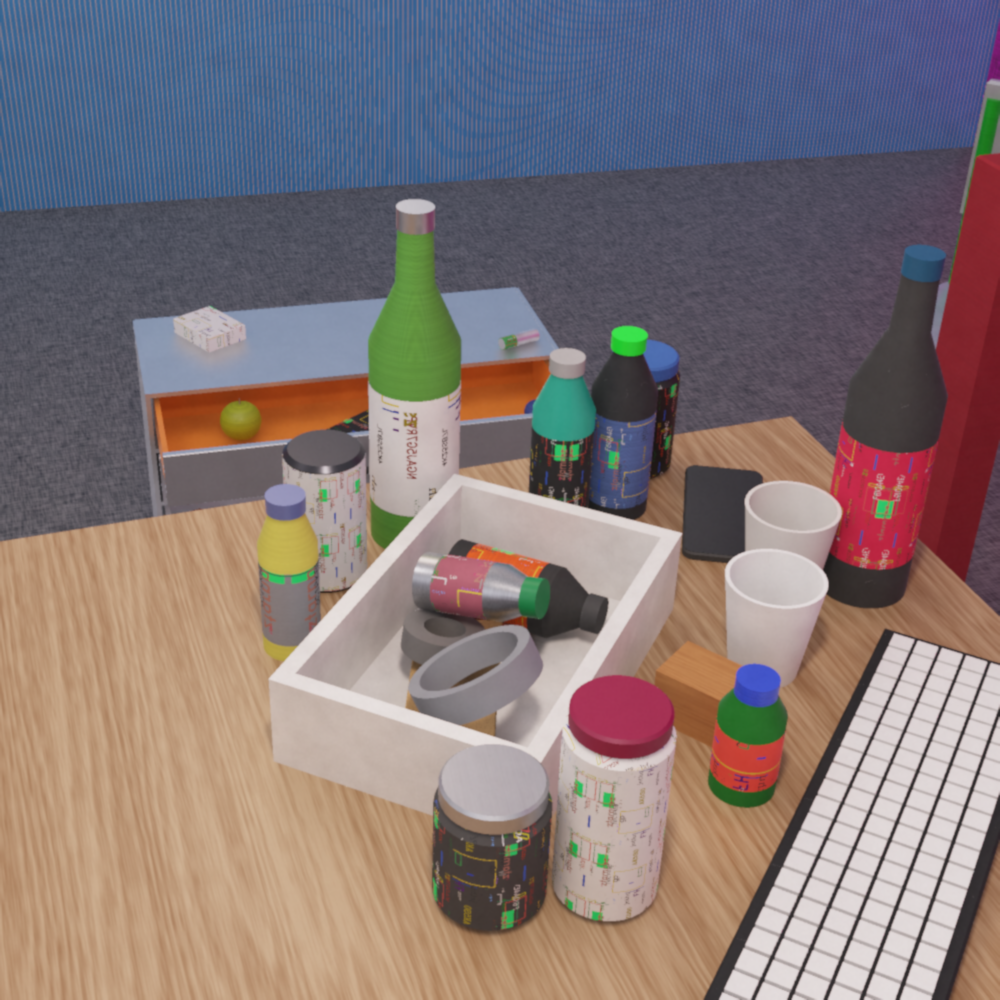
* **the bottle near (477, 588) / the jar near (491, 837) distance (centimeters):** 24.8
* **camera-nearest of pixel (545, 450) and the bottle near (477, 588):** bottle near (477, 588)
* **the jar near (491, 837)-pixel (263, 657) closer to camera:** jar near (491, 837)
